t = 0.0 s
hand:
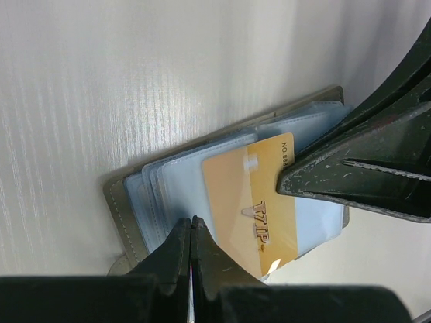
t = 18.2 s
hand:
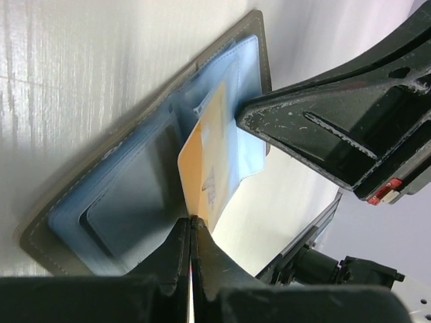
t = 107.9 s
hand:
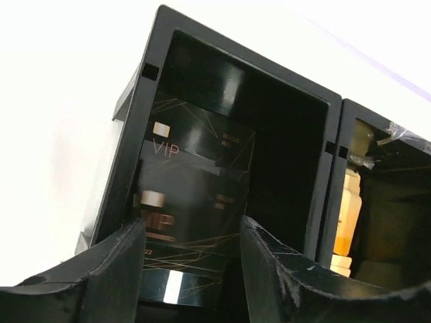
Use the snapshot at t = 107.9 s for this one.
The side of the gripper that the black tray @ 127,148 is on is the left.
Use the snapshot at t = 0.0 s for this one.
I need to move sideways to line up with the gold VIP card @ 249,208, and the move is 3.2 centimeters right.
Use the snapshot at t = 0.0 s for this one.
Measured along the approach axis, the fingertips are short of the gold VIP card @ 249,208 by 1.9 centimeters.
